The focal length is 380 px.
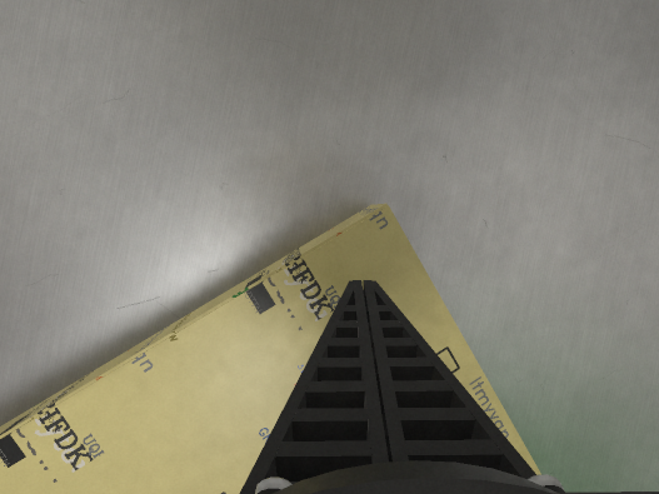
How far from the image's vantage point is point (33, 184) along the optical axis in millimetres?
156

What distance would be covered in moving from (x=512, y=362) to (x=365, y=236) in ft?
0.34

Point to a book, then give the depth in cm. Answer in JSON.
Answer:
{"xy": [198, 392], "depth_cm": 14.2}

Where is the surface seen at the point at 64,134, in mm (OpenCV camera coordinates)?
(-107, -46, 156)

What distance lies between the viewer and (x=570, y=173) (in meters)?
0.18

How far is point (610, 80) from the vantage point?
17.9 cm

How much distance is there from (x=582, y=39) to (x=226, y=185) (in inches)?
7.06

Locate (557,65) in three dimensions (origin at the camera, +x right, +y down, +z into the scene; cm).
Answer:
(10.7, -8.6, 17.5)

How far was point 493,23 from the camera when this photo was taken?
17.0 cm

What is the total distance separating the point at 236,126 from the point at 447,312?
115 millimetres

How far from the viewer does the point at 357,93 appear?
0.17 metres

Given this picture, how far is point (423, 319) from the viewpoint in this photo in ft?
0.49

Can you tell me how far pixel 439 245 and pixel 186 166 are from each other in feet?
0.38

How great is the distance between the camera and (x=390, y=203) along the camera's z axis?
0.566ft

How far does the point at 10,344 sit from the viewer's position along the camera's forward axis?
0.16 m
